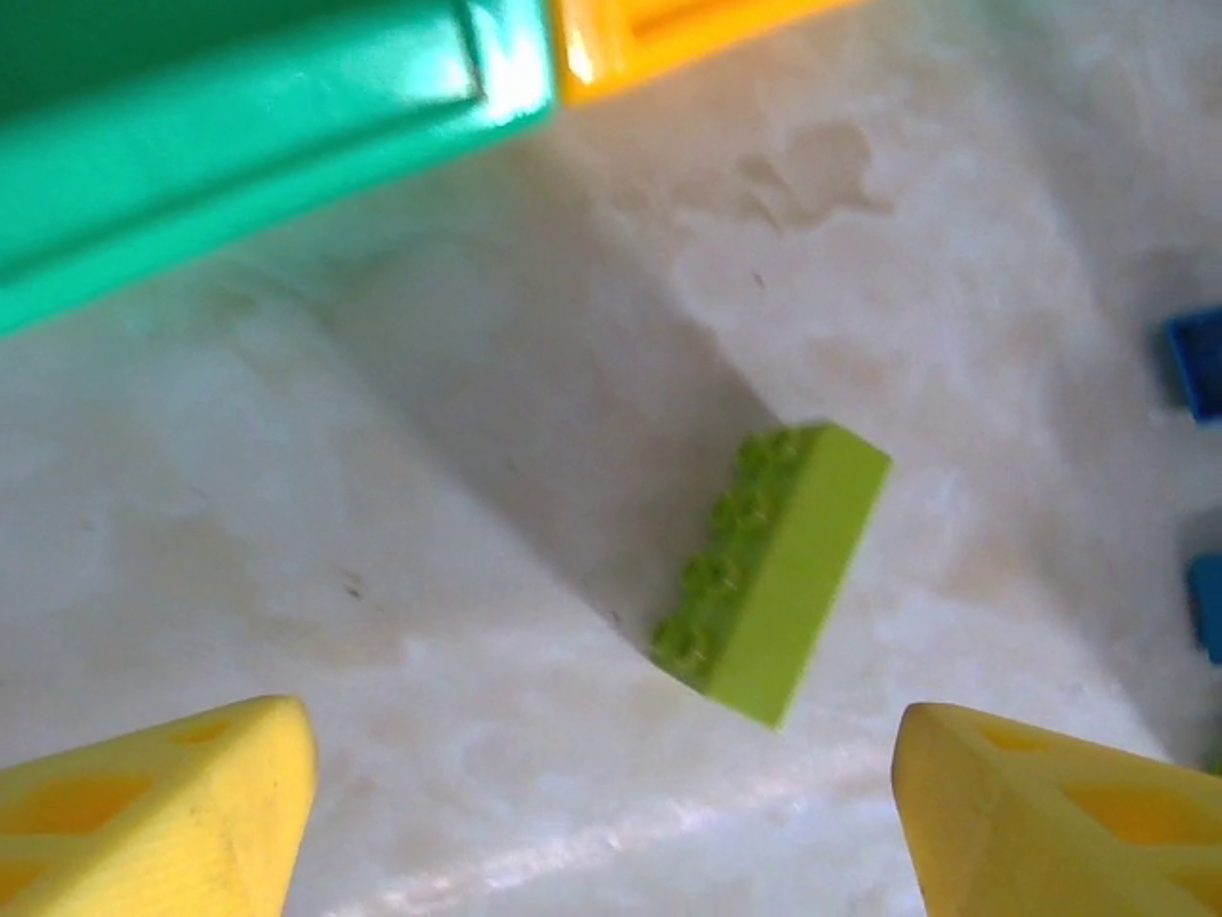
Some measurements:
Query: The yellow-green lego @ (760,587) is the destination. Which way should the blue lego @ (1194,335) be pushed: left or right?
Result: left
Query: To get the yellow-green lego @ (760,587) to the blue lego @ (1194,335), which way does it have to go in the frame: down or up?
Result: up
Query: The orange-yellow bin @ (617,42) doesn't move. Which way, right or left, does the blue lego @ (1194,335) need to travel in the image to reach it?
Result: left
